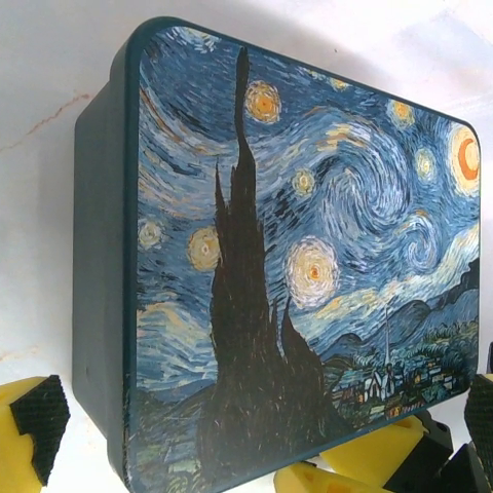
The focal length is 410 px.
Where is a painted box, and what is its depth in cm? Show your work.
Location: (277, 215)
Endpoints: (273, 469), (278, 55)
Size in pixels = √((278 − 273)² + (469 − 55)²) = 414 px
Actual size ≈ 12.8 cm
Distance = focal length × actual size / size in pixels = 410 × 12.8 / 414 = 12.7 cm
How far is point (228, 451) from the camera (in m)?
0.115
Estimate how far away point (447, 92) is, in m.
0.321
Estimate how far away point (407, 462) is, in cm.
20.6
